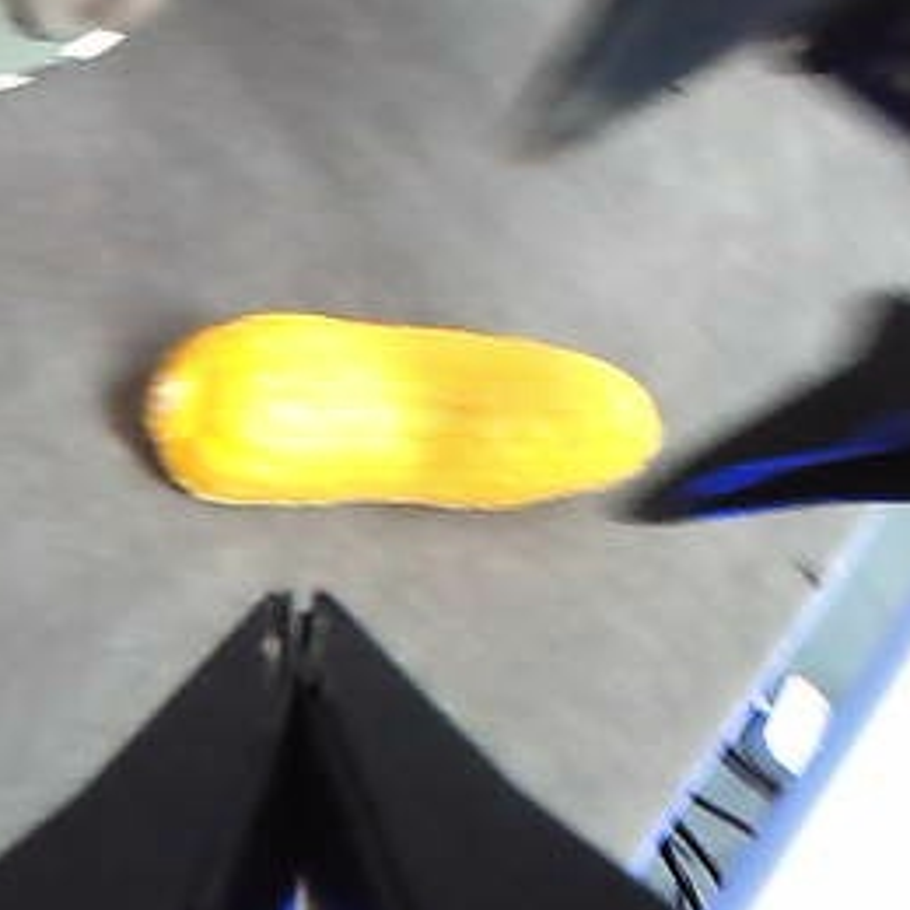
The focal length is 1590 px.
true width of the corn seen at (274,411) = 4.1 cm
